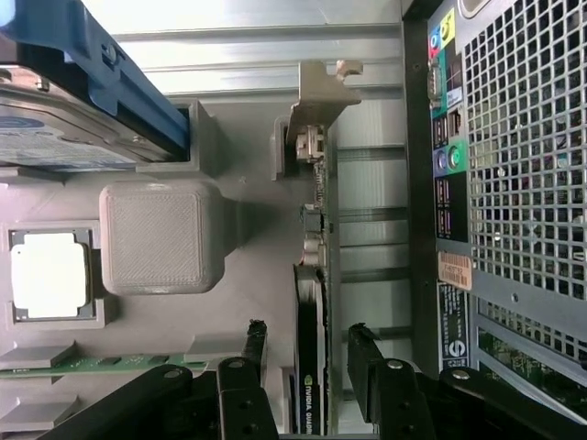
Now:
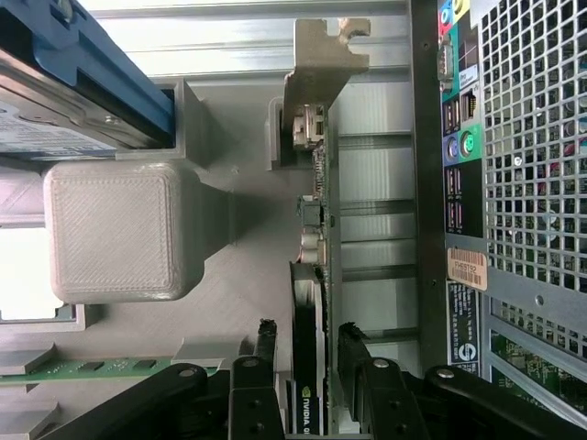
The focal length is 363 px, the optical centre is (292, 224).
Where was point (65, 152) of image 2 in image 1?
[89, 165]
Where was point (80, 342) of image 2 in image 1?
[98, 339]
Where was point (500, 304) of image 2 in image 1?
[486, 304]
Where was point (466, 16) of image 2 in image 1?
[452, 43]
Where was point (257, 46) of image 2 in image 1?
[260, 66]
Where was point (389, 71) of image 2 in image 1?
[384, 89]
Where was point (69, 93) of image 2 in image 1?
[108, 121]
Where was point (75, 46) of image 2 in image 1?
[117, 83]
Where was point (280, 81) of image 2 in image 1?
[283, 100]
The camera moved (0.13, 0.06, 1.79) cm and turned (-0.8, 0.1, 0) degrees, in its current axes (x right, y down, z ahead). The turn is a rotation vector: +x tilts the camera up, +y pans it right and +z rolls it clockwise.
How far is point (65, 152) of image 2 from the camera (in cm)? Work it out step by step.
Same point in image 1: (89, 165)
Lens distortion: small
Without the rotation = (89, 165) rotated by (0.8, -0.1, 0) degrees = (88, 160)
Parallax in x = 88 − 65 = 23 px
Pixels from centre = 88 − 292 = -204 px
Depth = (focal length × move right − pixels from centre × move ahead) / parallax = (363 × 0.13 − (-204) × 1.79) / 23 = (47.19 − (-365.16)) / 23 = 412.35 / 23 = 17.9 cm
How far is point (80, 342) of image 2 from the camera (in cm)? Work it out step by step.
Same point in image 1: (98, 339)
Lens distortion: small
Without the rotation = (98, 339) rotated by (0.8, -0.1, 0) degrees = (98, 334)
Parallax in x = 98 − 80 = 18 px
Pixels from centre = 98 − 292 = -194 px
Depth = (focal length × move right − pixels from centre × move ahead) / parallax = (363 × 0.13 − (-194) × 1.79) / 18 = (47.19 − (-347.26)) / 18 = 394.45 / 18 = 21.9 cm
